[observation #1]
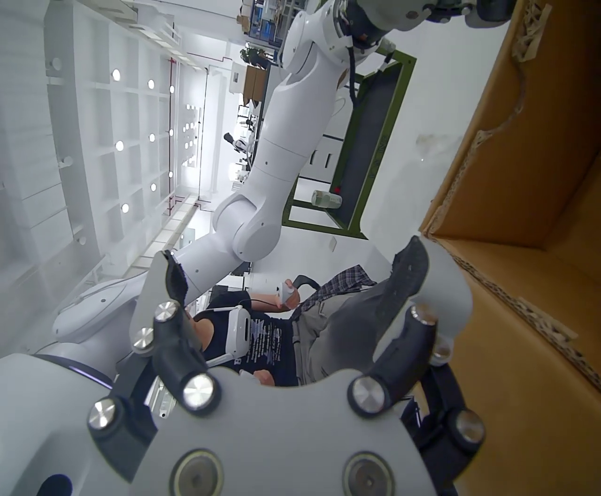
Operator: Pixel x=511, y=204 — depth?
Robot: 0.197 m
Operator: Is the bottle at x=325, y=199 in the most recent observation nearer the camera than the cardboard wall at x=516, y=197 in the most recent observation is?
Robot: no
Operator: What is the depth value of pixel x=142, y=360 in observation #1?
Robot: 0.074 m
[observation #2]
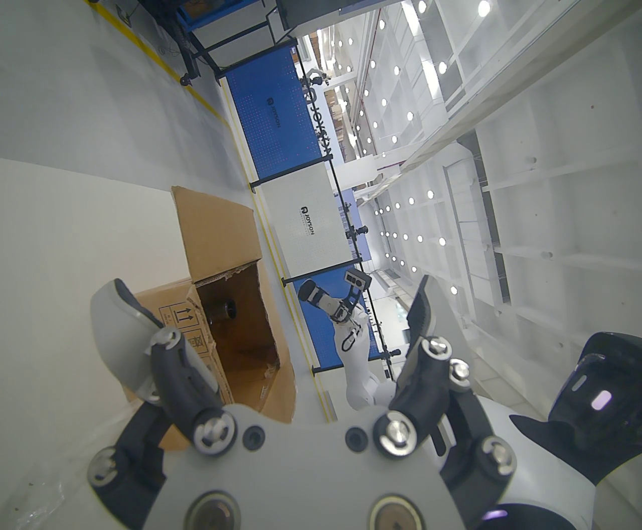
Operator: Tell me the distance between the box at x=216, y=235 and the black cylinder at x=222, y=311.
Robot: 0.224 m
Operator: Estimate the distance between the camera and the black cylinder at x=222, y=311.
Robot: 0.530 m
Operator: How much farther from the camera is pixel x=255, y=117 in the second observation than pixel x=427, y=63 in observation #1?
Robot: 2.636 m
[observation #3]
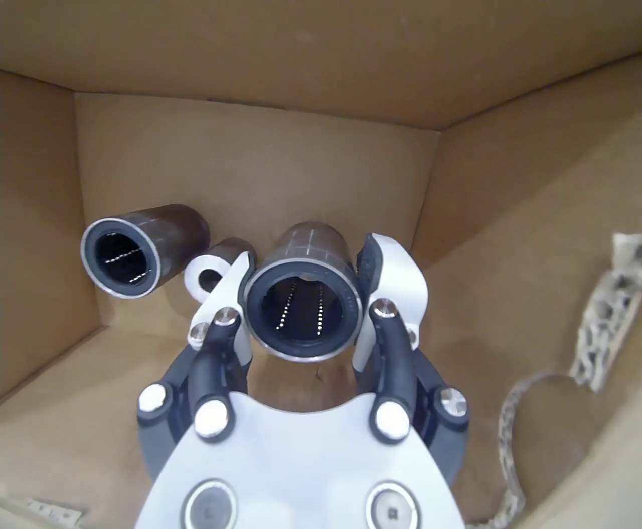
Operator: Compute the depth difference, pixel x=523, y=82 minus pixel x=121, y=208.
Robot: -0.121 m
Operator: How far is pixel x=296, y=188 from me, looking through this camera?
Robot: 0.186 m
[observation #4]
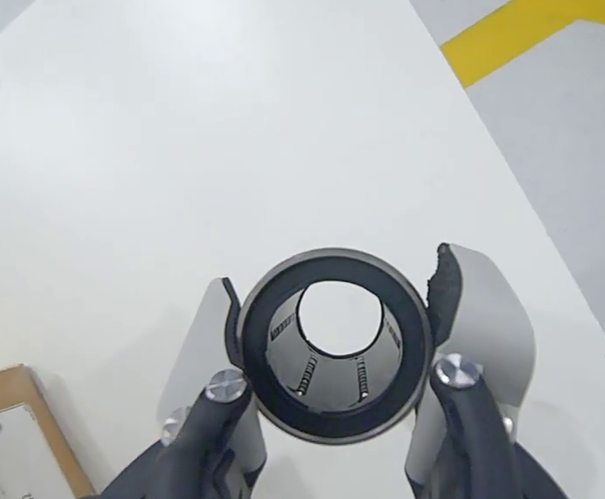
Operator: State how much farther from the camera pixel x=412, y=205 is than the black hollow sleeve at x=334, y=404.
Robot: 0.119 m
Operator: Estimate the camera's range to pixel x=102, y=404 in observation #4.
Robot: 0.279 m
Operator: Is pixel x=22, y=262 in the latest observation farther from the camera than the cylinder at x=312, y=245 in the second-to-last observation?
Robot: yes
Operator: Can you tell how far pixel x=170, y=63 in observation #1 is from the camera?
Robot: 5.997 m
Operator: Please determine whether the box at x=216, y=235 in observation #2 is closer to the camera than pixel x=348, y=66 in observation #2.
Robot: yes
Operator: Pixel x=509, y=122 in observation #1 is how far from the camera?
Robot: 0.157 m
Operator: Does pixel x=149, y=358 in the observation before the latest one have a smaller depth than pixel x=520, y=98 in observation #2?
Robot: yes
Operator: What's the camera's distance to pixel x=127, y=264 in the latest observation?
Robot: 0.273 m
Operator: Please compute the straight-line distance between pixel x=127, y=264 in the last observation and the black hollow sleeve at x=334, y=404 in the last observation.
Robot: 0.207 m
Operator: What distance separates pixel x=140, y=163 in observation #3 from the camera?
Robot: 0.187 m
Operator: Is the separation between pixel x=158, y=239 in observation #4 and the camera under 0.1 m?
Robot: no
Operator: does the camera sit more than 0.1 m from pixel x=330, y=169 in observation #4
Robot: yes
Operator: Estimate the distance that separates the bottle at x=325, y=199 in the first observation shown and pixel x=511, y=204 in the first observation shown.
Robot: 0.922 m
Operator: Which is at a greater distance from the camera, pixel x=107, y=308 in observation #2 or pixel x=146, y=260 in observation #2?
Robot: pixel x=146, y=260 in observation #2
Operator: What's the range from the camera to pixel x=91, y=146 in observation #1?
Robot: 4.257 m
